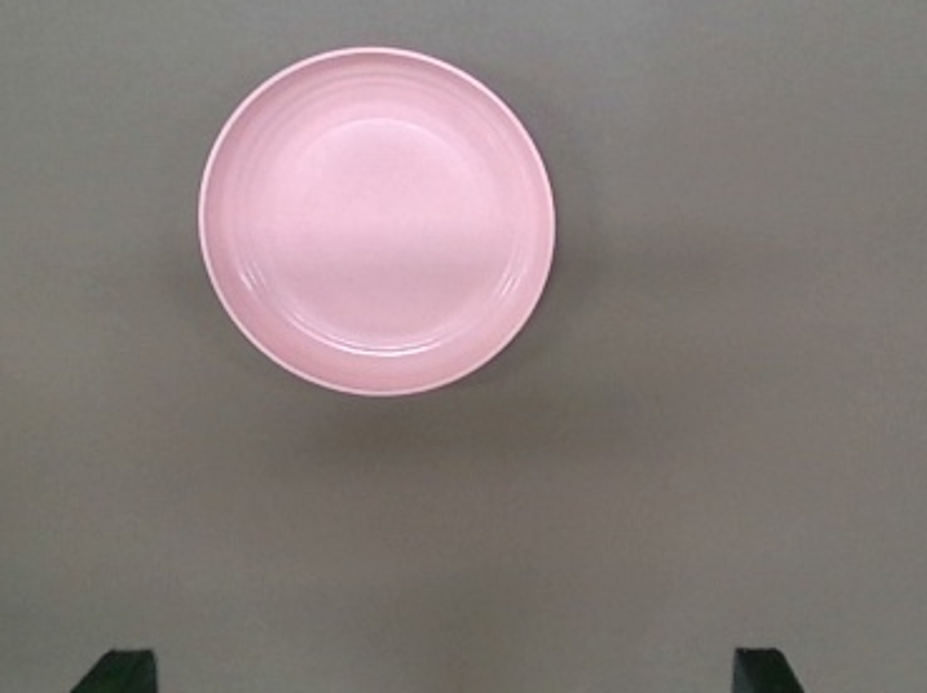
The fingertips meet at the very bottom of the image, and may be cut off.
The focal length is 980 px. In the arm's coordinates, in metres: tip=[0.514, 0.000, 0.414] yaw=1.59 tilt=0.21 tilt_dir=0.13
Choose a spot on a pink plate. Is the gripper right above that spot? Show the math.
Pink plate: at (378, 197)
Going straight down, the gripper lands at: (474, 199)
Gap right in the image ~ -0.055 m
Gap up in the image ~ 0.002 m
Image right, in the arm's axes = (cos(yaw), sin(yaw)) = (cos(1.59), sin(1.59)) = (-0.019, 1.000)
Image up, in the arm's axes = (-sin(yaw), cos(yaw)) = (-1.000, -0.019)
Move = gap right * image right + gap up * image up = -0.055 * (-0.019, 1.000) + 0.002 * (-1.000, -0.019) = (-0.001, -0.055) m
New position = tip + move = (0.514, 0.000) + (-0.001, -0.055) = (0.513, -0.055) m
Length of the move = sqrt((-0.001)**2 + (-0.055)**2) = 0.055 m
Lined up (within 0.02 m)? 0.055 >= 0.02, so no
